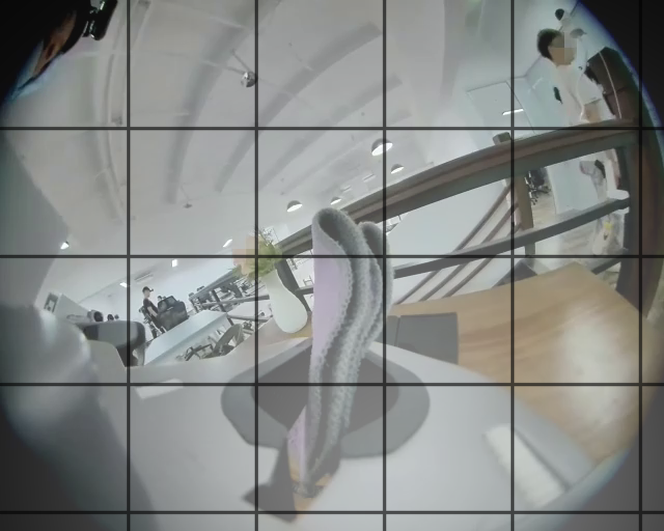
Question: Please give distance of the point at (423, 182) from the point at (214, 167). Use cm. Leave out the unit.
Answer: 503.9

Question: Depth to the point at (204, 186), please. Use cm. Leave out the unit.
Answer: 374.4

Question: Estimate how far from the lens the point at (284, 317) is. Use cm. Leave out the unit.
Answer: 46.7

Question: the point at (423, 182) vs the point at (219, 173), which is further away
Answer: point at (219, 173)

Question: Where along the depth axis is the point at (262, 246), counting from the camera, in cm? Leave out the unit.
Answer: 37.7

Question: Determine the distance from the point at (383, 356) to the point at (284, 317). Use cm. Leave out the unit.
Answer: 44.3

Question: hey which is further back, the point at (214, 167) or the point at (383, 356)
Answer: point at (214, 167)

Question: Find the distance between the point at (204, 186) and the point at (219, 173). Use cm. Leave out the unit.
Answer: 69.6

